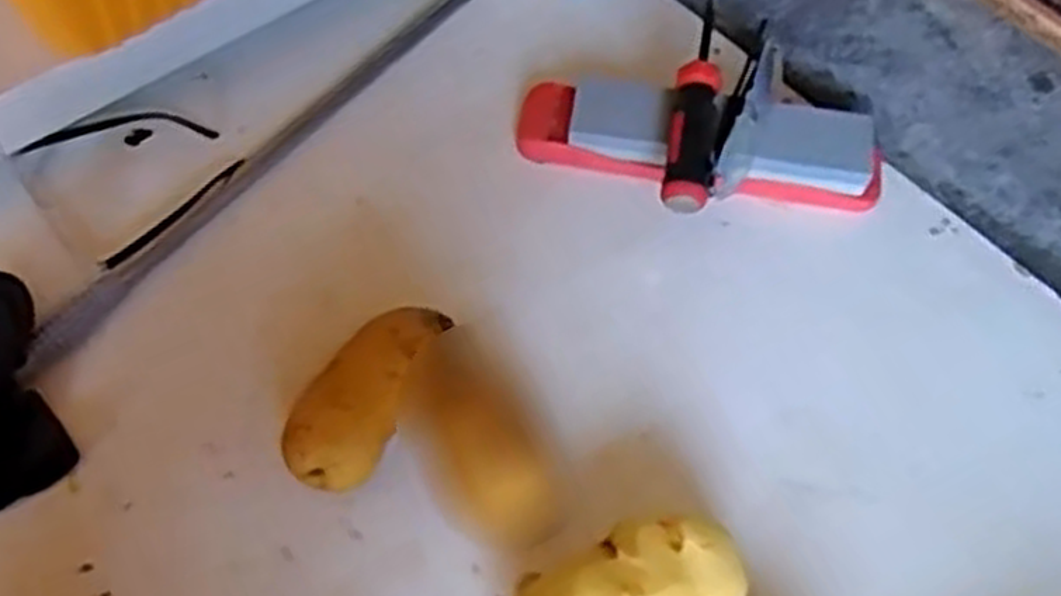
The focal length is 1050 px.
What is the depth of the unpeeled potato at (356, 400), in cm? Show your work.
Edge pixels: (408, 307), (307, 486)
Physical size ≈ 12.0 cm
Size in the image = sqrt((408 - 307)^2 + (486 - 307)^2) = 206 px
Distance from the camera = focal length * physical size / size in the image = 1050 * 12.0 / 206 = 61.2 cm
